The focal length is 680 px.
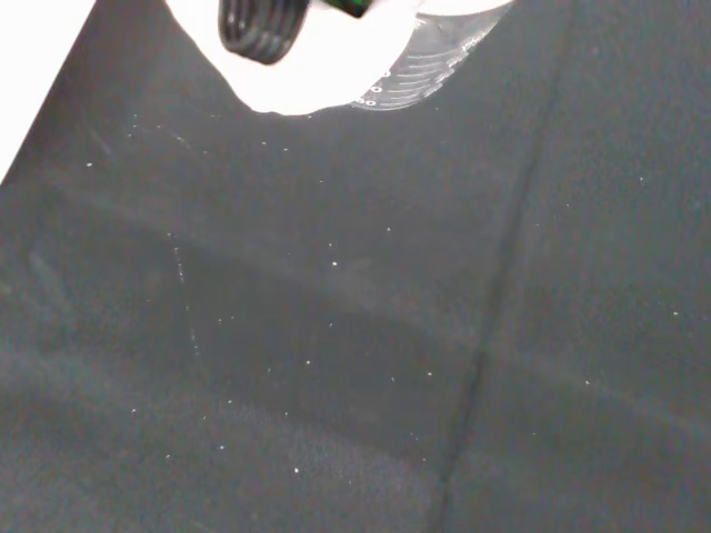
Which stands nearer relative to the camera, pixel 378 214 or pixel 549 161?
pixel 378 214

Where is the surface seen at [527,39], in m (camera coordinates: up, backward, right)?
(0.133, -0.398, 0.098)

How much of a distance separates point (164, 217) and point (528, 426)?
8.24 inches

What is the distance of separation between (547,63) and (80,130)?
0.258 meters

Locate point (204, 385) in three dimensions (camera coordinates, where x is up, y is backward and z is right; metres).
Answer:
(-0.055, -0.316, -0.071)

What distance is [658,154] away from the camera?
15.81 inches

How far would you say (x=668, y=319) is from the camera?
1.244ft

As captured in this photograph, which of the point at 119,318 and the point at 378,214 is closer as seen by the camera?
the point at 119,318

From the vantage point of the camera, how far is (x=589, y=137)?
15.49 inches

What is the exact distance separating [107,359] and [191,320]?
0.132ft

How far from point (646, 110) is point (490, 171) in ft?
0.364

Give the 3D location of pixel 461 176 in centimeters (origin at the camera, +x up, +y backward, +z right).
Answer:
(5.0, -36.9, 5.6)

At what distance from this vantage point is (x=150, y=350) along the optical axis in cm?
31.4

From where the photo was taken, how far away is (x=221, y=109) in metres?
0.346

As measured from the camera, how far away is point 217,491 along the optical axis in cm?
30.7

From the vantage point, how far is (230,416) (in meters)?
0.315

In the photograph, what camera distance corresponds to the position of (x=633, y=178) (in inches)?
15.52

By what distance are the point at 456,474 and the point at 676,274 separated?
172mm

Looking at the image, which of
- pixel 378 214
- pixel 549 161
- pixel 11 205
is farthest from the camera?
pixel 549 161

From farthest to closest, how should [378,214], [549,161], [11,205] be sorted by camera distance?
1. [549,161]
2. [378,214]
3. [11,205]

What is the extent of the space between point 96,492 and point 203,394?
6.0 centimetres

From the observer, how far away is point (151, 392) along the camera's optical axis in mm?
310

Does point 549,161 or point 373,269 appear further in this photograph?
point 549,161
